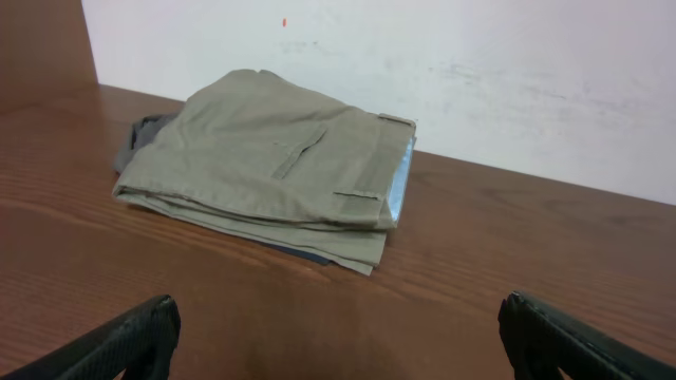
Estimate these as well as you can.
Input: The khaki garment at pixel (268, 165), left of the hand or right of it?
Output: Left
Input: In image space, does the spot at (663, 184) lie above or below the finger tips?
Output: Above
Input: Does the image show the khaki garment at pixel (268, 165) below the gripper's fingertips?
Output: No
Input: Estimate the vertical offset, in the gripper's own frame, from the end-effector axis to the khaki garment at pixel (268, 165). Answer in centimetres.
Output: 6.6 cm down
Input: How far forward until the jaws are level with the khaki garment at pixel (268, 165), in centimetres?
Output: Roughly 27.3 cm
